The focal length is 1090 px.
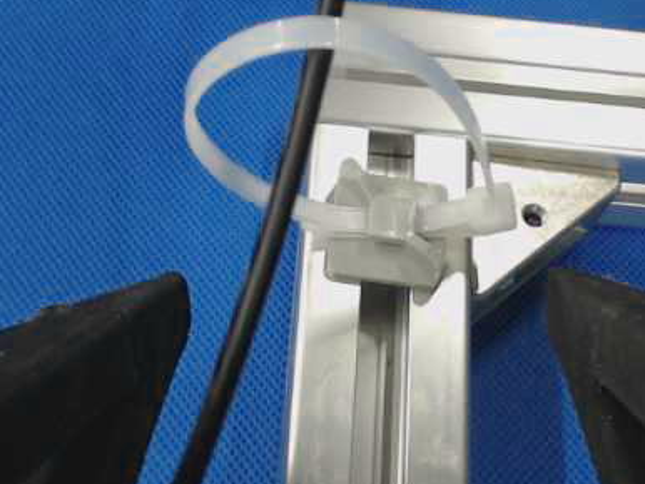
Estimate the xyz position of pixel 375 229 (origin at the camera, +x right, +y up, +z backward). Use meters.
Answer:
(0.009, 0.002, -0.181)

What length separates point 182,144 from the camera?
0.228 m

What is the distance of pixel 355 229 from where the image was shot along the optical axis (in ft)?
0.598

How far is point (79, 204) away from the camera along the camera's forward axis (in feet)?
0.722

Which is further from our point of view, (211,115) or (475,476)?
(211,115)

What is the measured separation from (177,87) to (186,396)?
0.070m

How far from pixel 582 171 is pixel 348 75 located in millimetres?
48

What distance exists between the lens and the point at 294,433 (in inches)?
6.90

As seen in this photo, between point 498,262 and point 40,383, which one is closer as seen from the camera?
point 40,383

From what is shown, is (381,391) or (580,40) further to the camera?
(580,40)

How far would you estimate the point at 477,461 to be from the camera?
0.202 metres

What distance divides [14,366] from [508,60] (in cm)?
13.3

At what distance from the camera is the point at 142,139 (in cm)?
22.8

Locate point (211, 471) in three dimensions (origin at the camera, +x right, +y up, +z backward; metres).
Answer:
(-0.020, -0.042, -0.198)

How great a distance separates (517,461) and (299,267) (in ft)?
0.183

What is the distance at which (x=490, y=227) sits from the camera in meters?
0.182

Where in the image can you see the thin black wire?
(291, 147)

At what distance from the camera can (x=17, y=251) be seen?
8.45 inches
